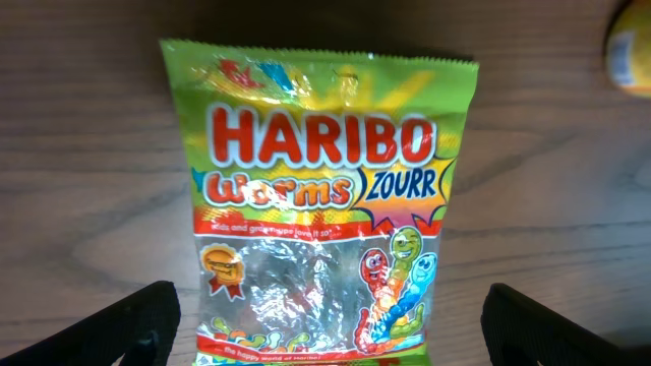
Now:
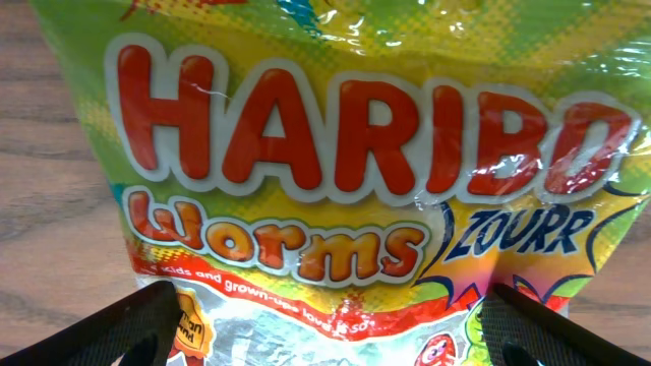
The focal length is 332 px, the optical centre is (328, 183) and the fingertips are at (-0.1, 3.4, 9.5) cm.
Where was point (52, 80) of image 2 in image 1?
[158, 131]
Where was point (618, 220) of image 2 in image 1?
[447, 172]
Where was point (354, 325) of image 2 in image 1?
[321, 231]
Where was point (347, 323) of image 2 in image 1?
[318, 230]
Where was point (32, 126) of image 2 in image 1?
[140, 156]
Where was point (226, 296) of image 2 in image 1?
[250, 236]
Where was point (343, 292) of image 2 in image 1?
[315, 211]
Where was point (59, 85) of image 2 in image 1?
[162, 132]
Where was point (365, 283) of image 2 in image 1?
[324, 207]
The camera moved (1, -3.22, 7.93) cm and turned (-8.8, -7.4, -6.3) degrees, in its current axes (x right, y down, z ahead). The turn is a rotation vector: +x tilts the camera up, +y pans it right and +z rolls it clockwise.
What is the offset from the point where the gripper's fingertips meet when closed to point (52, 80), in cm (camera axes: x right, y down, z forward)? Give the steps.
In image 1: (158, 131)
Lens distortion: small
Corrected for the turn = (158, 131) rotated by (8.8, 7.4, 6.3) degrees = (213, 65)
Shift in x = 213 - 52 = 161 px
Pixels from centre = 213 - 328 = -115 px
Depth = (focal length × move right - pixels from centre × move ahead) / shift = (332 × 1 - (-115) × 7.93) / 161 = (332 - (-911.95)) / 161 = 1243.95 / 161 = 7.7 cm
Right of the camera = (x - centre x) × depth / focal length = (52 - 328) × 7.7 / 332 = -6.4 cm
Down from the camera = (y - centre y) × depth / focal length = (80 - 183) × 7.7 / 332 = -2.4 cm
From the fingertips = (right, down, depth) - fingertips = (-6.4, -2.4, 7.7) - (-0.1, 3.4, 9.5) = (-6.3, -5.8, -1.8) cm
Would the fingertips close on that exact spot? no
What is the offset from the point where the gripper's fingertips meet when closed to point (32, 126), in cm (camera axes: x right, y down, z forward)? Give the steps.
In image 1: (140, 156)
Lens distortion: small
Corrected for the turn = (140, 156) rotated by (8.8, 7.4, 6.3) degrees = (195, 89)
Shift in x = 195 - 32 = 163 px
Pixels from centre = 195 - 328 = -133 px
Depth = (focal length × move right - pixels from centre × move ahead) / shift = (332 × 1 - (-133) × 7.93) / 163 = (332 - (-1054.69)) / 163 = 1386.69 / 163 = 8.5 cm
Right of the camera ≈ -7.7 cm
Down from the camera ≈ -1.5 cm
From the fingertips = (right, down, depth) - fingertips = (-7.7, -1.5, 8.5) - (-0.1, 3.4, 9.5) = (-7.6, -4.9, -1.0) cm
Would the fingertips close on that exact spot? no
